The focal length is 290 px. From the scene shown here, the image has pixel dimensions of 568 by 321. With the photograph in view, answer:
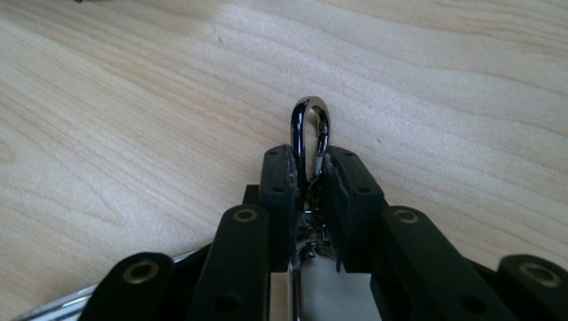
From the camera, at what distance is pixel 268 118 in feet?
0.37

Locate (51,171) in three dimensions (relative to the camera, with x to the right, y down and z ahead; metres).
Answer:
(-0.090, 0.005, 0.112)

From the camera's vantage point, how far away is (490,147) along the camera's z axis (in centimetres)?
11.3

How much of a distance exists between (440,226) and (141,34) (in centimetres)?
14.0

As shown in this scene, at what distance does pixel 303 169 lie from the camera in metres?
0.09

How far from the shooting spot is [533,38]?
0.384 ft

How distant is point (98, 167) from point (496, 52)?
164 mm

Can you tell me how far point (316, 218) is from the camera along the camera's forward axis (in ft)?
0.31

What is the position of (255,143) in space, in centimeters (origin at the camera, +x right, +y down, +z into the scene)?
(-1.1, -0.6, 11.3)

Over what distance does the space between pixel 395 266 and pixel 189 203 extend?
0.256ft

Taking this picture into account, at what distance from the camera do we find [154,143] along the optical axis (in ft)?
0.37

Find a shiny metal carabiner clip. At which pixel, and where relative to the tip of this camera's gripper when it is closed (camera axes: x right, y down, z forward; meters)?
[310, 130], offset (0.001, -0.017, -0.007)

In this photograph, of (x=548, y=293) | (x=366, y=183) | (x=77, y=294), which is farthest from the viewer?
(x=77, y=294)

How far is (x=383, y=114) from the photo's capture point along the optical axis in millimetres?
114

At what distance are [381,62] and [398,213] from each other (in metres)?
0.07

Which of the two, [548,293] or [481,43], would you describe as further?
[481,43]

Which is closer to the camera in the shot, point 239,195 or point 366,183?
point 366,183

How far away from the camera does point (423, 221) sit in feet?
0.23
